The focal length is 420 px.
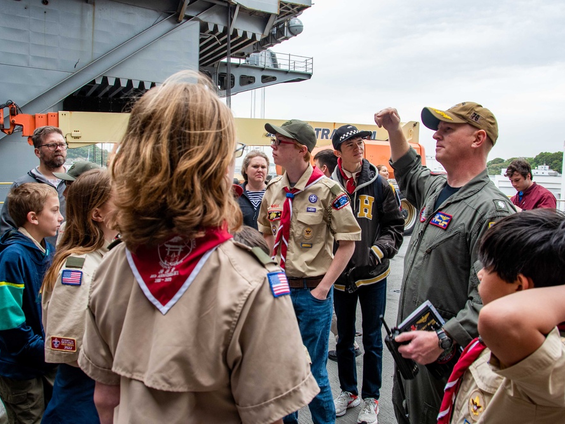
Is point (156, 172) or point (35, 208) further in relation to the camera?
point (35, 208)

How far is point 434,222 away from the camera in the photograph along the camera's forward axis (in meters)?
2.08

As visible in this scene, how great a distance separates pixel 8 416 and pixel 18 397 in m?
0.15

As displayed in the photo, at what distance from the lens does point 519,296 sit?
3.29 ft

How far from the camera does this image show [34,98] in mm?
12917

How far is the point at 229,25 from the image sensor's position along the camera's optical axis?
1680 centimetres

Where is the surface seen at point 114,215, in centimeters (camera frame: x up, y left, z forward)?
(-1, 47, 115)

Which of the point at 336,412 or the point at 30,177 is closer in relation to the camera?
the point at 336,412

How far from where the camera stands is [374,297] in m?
3.30

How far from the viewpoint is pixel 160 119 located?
1048 mm

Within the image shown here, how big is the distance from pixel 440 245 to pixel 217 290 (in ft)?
4.45

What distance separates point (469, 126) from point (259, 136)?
9449 millimetres

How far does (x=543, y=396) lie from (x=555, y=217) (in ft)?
1.68

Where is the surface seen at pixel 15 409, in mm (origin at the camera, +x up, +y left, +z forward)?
(-1066, 1441, 2222)

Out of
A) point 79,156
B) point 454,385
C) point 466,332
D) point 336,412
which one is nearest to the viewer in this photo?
point 454,385

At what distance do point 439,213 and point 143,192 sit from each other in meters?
1.53

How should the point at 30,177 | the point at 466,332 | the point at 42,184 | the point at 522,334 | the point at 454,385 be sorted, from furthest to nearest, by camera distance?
1. the point at 30,177
2. the point at 42,184
3. the point at 466,332
4. the point at 454,385
5. the point at 522,334

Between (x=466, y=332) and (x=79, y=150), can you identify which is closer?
(x=466, y=332)

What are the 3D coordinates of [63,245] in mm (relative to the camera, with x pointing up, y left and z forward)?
(-163, 1063, 2000)

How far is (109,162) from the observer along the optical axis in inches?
46.9

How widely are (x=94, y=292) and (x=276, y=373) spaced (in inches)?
22.5

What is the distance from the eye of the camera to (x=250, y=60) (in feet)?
81.5

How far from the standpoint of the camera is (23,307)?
2.23 meters
